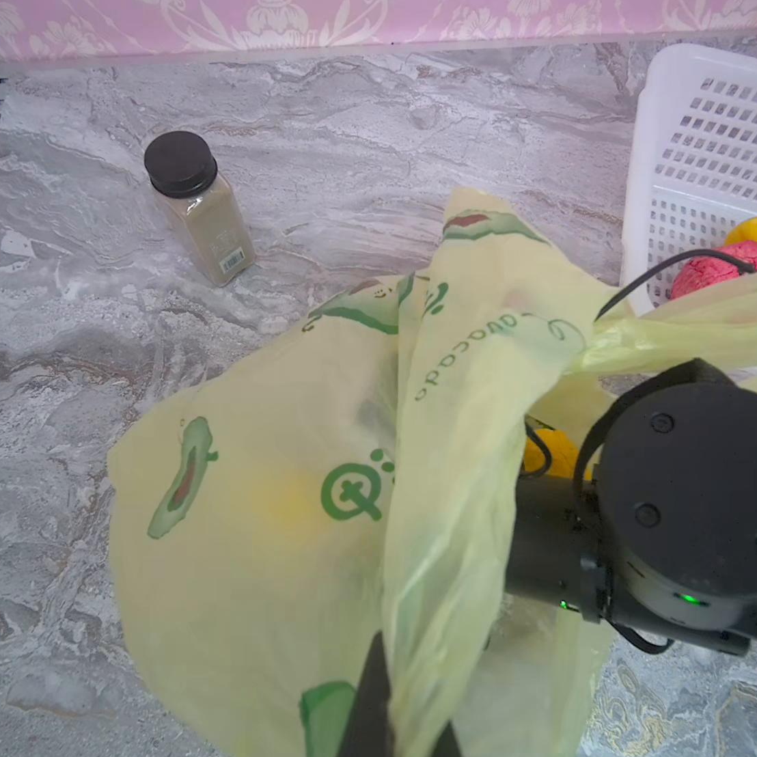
**which way must the small bottle travel sideways to end up centred in the photo? Return JSON.**
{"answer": "right"}

**Is the 7.5 centimeters finger gap wide enough to fit the small bottle? Return JSON.**
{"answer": true}

